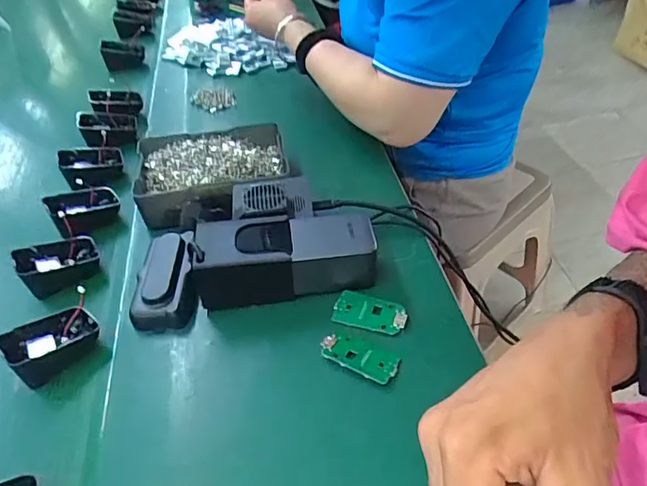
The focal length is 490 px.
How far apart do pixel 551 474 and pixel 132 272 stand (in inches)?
16.09

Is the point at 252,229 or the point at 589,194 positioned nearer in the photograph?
the point at 252,229

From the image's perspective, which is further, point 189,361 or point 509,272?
point 509,272

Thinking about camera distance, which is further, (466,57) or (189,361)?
(466,57)

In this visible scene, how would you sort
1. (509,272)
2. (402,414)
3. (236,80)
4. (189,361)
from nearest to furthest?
(402,414)
(189,361)
(236,80)
(509,272)

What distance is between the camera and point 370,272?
450 mm

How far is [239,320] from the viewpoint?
17.66 inches

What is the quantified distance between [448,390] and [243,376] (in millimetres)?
164

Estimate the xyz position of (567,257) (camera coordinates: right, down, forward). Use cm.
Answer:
(72.0, 4.2, 140.7)

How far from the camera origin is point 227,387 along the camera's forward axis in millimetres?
399

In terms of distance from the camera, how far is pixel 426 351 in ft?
1.319

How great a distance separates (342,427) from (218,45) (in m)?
0.726

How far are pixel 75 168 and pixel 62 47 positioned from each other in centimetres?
116.3

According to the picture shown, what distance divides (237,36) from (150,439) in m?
0.723

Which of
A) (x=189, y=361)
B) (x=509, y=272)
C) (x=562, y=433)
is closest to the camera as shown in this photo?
(x=562, y=433)

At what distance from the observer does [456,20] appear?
53.3 cm

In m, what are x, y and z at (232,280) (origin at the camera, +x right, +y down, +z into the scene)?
(-0.077, 0.032, 0.431)

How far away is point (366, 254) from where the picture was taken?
434 millimetres

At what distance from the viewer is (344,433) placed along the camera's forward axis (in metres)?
0.364

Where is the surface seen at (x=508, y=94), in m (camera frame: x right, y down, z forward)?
(0.259, -0.207, 0.673)

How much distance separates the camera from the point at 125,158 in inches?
25.23

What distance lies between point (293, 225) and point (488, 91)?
364 millimetres

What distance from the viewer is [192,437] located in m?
0.369
